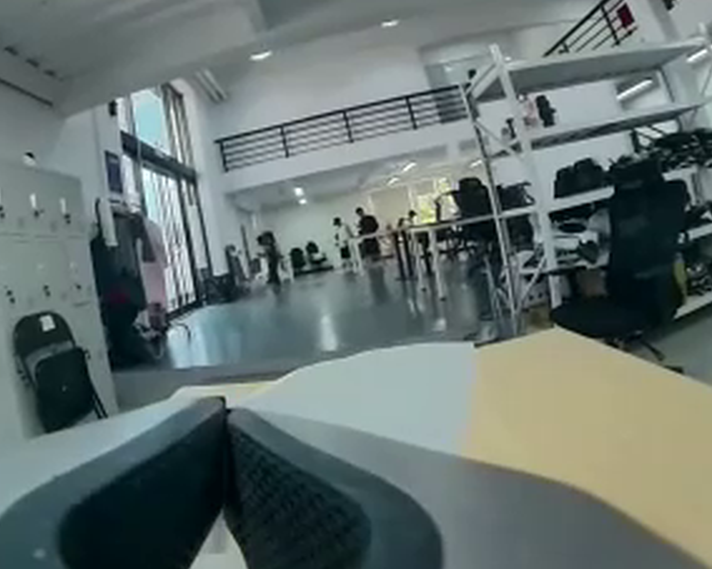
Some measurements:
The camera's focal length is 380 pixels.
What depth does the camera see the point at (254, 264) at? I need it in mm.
4928 mm
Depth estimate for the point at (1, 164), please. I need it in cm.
130.2 cm
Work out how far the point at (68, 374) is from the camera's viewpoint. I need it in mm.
1631 mm
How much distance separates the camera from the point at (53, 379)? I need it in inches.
59.4 in
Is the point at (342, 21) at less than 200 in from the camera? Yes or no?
Yes
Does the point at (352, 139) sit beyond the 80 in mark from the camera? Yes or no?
Yes
